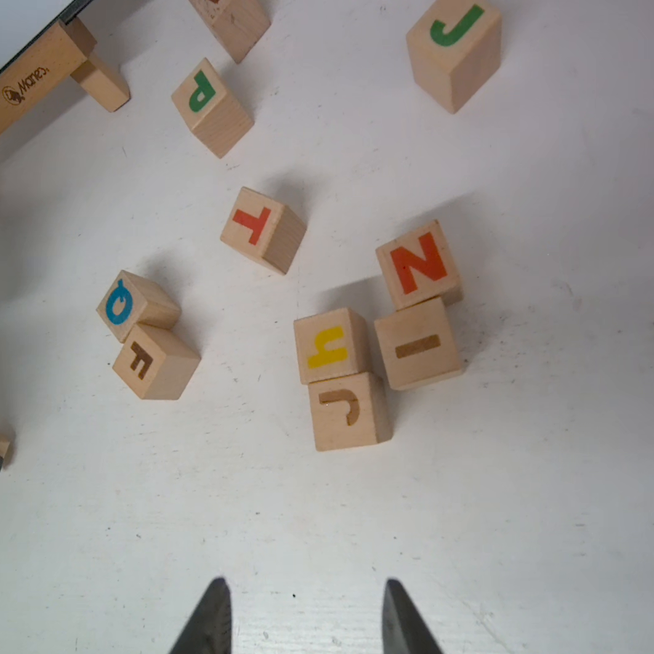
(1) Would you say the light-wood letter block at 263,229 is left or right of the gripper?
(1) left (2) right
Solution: (1)
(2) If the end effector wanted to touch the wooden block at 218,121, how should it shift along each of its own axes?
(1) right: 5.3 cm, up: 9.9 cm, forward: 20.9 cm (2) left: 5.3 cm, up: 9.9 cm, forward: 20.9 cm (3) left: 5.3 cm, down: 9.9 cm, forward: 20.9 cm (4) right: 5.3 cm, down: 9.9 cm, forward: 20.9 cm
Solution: (2)
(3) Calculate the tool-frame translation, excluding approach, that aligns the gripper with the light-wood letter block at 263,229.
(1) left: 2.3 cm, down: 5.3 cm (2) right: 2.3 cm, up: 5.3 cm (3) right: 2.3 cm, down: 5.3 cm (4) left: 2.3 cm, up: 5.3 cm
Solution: (4)
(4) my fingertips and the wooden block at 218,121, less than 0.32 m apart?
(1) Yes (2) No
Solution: (1)
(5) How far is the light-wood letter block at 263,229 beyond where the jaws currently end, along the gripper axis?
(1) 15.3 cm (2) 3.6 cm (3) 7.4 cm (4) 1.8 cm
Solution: (1)
